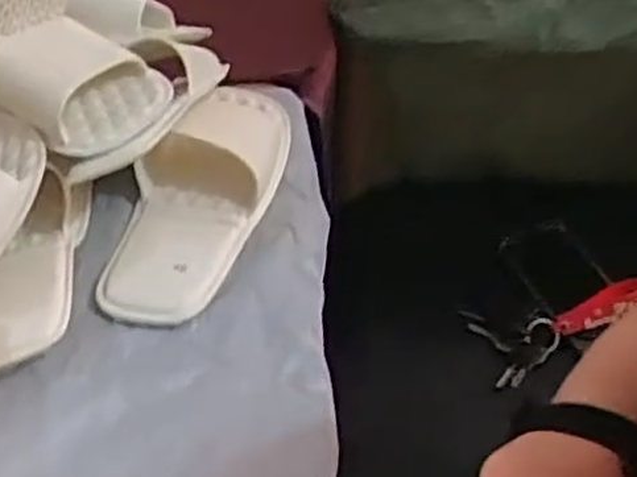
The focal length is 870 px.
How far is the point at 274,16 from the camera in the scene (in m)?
1.167

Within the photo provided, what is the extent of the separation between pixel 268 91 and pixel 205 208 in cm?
16.0

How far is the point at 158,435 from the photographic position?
51.6 cm

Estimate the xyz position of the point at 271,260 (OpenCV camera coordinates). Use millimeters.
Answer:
(-33, 15, 611)

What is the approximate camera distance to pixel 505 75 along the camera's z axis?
3.385 feet

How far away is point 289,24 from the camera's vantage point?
1189mm

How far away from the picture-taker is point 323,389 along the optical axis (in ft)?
1.787

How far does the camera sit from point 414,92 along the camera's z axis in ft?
3.348

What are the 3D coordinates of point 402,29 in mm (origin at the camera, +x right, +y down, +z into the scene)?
(81, -201, 838)

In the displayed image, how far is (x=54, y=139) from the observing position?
0.594m

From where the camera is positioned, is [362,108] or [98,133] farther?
[362,108]

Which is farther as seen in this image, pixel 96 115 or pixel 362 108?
pixel 362 108

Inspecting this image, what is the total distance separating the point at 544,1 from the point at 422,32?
0.113 meters

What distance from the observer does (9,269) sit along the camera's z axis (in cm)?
59.6

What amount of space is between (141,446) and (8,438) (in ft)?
0.255

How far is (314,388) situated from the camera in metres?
0.544

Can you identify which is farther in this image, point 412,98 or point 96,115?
point 412,98

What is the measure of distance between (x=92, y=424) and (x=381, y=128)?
61.1cm

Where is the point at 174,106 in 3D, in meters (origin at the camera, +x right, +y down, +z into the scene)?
(-0.102, -0.094, 0.612)

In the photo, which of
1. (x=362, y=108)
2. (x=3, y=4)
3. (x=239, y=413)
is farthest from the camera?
(x=362, y=108)

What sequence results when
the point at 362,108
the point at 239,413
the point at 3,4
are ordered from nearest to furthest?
the point at 239,413 < the point at 3,4 < the point at 362,108

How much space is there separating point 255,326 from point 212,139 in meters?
0.149

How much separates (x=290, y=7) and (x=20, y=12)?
24.12 inches
